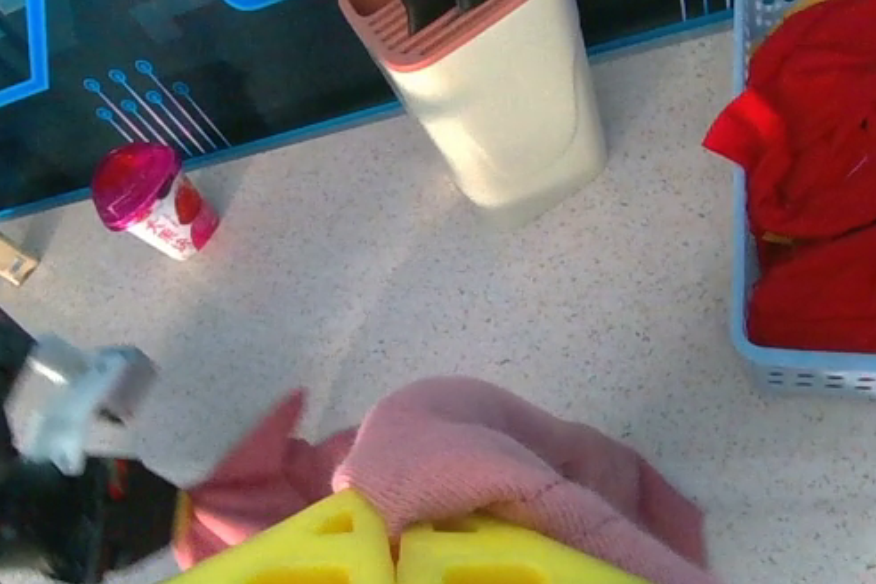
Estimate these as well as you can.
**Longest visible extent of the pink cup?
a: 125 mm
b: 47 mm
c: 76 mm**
a

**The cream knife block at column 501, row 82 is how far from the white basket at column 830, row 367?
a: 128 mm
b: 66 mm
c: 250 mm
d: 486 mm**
c

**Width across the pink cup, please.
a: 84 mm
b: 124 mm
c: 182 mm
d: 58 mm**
a

